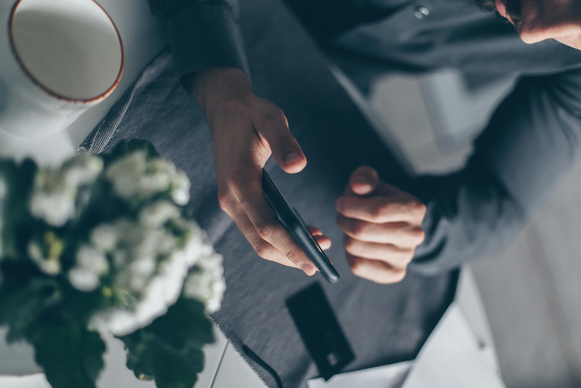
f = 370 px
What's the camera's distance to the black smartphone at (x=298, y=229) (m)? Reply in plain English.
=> The black smartphone at (x=298, y=229) sits 0.354 metres from the camera.
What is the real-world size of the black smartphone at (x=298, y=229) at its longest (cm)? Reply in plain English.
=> The estimated length of the black smartphone at (x=298, y=229) is 13.0 centimetres.
